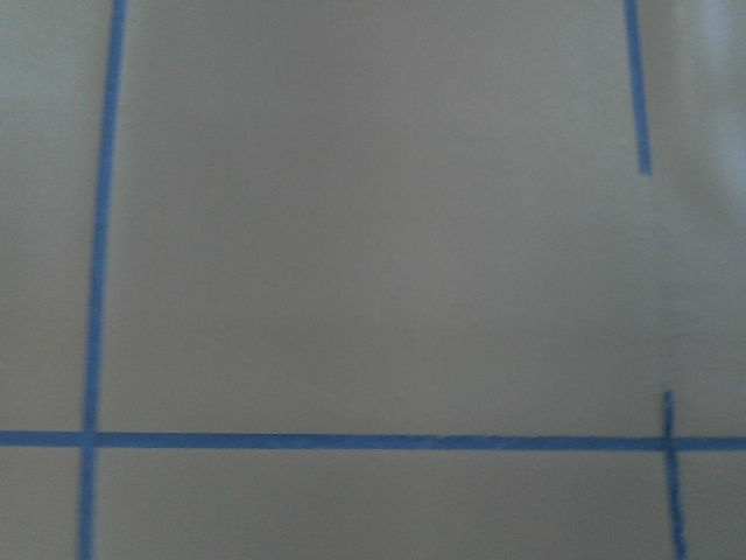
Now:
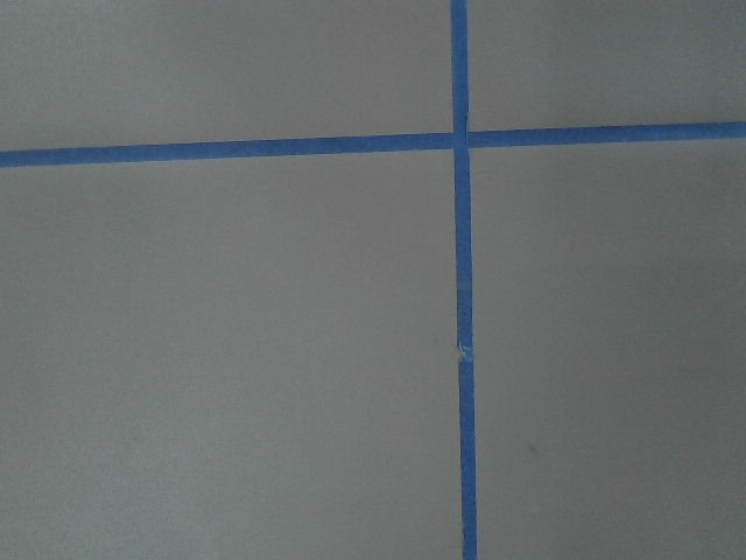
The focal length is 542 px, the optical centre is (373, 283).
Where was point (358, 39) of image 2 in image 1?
[4, 339]
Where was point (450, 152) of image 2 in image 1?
[77, 450]
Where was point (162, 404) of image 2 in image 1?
out of view
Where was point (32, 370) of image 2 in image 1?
out of view
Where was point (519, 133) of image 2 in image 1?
[144, 434]
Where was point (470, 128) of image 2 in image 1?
[98, 427]
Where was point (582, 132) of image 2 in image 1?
[203, 437]
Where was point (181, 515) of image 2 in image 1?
out of view
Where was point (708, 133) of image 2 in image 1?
[320, 444]
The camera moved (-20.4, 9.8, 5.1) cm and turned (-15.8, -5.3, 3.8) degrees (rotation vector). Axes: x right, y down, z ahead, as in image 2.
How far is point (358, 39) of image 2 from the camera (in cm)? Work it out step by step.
In image 1: (4, 339)
Lens distortion: small
Without the rotation = (4, 339) rotated by (15.8, 5.3, -3.8) degrees = (71, 211)
Disparity in x = 71 − 358 = -287 px
Pixels from centre = 71 − 373 = -302 px
Depth = (focal length × move right − pixels from centre × move ahead) ÷ disparity = (542 × (-20.4) − (-302) × 5.1) ÷ (-287) = (-11056.8 − (-1540.2)) ÷ (-287) = -9516.6 ÷ (-287) = 33.2 cm
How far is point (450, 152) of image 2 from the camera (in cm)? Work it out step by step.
In image 1: (77, 450)
Lens distortion: small
Without the rotation = (77, 450) rotated by (15.8, 5.3, -3.8) degrees = (157, 308)
Disparity in x = 157 − 450 = -293 px
Pixels from centre = 157 − 373 = -216 px
Depth = (focal length × move right − pixels from centre × move ahead) ÷ disparity = (542 × (-20.4) − (-216) × 5.1) ÷ (-293) = (-11056.8 − (-1101.6)) ÷ (-293) = -9955.2 ÷ (-293) = 34.0 cm
